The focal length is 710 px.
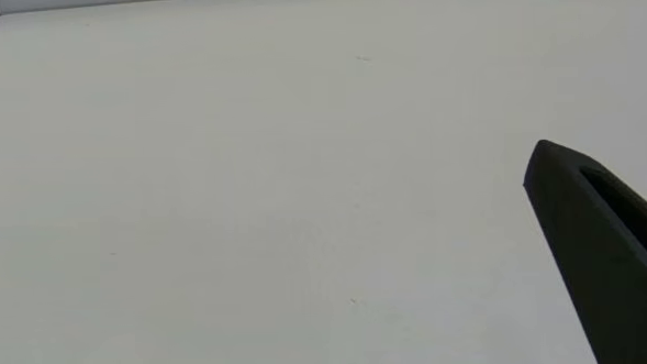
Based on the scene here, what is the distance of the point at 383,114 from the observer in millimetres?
564

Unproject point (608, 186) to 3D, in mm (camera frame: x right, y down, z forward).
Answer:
(43, 1, 116)

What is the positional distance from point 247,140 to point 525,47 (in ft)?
0.876

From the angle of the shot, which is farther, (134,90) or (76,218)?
(134,90)

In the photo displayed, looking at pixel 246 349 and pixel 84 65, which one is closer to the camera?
pixel 246 349

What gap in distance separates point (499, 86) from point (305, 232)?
23.1 centimetres

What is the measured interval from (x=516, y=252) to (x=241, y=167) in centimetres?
19.2

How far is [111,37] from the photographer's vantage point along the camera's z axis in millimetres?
656

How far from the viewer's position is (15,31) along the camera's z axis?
667mm

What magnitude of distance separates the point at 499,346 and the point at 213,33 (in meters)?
0.403

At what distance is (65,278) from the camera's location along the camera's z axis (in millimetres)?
420

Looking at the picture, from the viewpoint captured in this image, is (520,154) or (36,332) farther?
(520,154)

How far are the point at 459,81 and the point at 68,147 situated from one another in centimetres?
31.8

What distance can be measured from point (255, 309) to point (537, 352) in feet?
0.505

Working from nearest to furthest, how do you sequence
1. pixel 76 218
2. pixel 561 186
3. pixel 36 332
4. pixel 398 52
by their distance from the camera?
pixel 561 186 < pixel 36 332 < pixel 76 218 < pixel 398 52

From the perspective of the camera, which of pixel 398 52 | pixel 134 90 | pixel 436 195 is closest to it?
pixel 436 195

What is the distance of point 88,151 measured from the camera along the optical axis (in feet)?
1.707

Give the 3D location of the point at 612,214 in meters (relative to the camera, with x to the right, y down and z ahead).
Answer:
(0.041, 0.005, 0.109)

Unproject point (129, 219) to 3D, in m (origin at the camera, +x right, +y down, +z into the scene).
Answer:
(-0.131, 0.025, 0.463)

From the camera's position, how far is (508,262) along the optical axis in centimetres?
44.8

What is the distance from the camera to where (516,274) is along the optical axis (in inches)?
17.31

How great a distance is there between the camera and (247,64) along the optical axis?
2.039 ft

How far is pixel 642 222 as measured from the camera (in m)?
0.108
